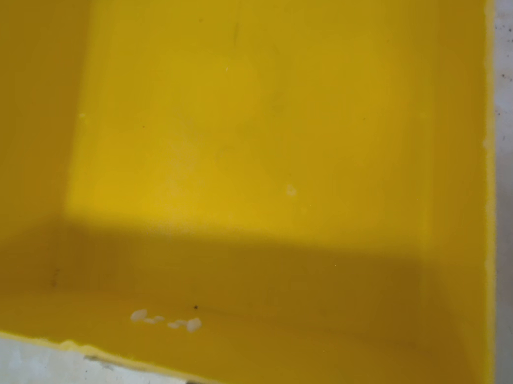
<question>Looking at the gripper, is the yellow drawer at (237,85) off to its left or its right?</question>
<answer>Left</answer>
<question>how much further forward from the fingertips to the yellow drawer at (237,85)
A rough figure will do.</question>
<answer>9 cm</answer>
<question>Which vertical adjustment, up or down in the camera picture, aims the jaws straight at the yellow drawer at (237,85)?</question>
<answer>Up</answer>
